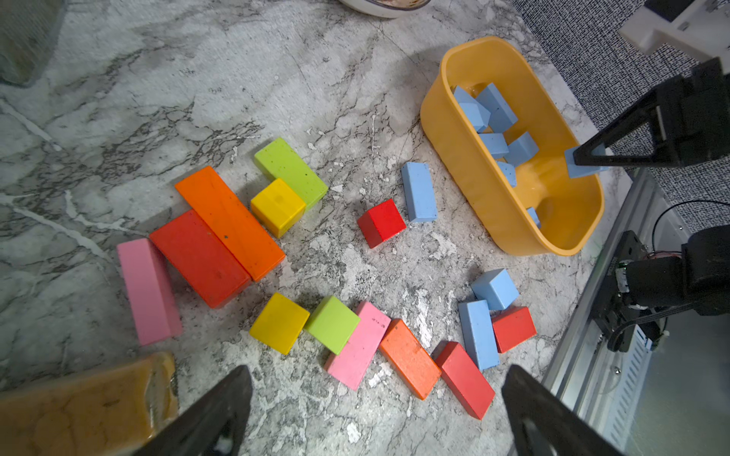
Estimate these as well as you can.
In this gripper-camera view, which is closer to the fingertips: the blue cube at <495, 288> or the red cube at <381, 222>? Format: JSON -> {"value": "red cube"}
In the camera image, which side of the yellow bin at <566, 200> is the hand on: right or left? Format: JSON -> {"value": "left"}
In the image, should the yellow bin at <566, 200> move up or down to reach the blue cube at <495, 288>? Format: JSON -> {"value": "down"}
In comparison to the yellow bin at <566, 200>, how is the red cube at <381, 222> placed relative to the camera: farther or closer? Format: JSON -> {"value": "closer"}
